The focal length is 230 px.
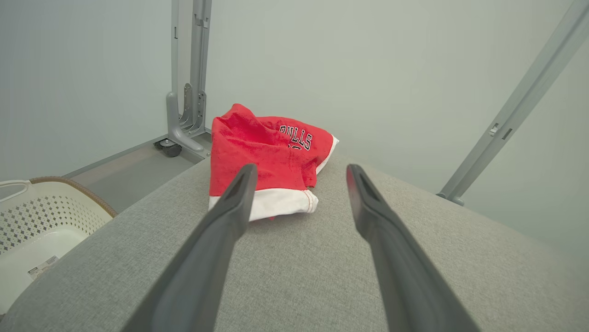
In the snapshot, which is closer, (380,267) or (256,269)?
(380,267)

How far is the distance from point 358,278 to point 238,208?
22.6 cm

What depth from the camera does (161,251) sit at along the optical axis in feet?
0.759

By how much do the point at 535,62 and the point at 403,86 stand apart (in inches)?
12.35

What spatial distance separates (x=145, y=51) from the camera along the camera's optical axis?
0.666 m

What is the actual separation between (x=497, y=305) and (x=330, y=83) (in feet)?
2.143

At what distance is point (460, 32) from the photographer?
1.843 feet

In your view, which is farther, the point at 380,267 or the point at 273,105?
the point at 273,105

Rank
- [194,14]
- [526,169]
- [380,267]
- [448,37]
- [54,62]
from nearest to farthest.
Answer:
[380,267], [54,62], [448,37], [526,169], [194,14]

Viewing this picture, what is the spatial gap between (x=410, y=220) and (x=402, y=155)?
0.440 metres

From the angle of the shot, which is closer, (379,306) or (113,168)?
(379,306)

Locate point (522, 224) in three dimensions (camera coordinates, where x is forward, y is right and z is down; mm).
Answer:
(694, 746, 216)

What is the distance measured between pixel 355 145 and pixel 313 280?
0.607m

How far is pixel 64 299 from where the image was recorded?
6.99 inches

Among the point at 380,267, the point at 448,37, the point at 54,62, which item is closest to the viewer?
the point at 380,267

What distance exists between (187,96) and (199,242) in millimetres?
996

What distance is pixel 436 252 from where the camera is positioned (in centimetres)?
30.7

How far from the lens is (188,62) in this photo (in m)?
0.841

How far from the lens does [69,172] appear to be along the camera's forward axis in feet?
2.043

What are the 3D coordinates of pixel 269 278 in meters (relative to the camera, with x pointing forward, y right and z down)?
(0.231, -0.026, 0.124)

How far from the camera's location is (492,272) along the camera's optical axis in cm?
29.9

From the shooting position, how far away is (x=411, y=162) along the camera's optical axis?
74.0cm

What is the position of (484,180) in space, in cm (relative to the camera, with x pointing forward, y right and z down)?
(68.8, 60.1, 6.9)
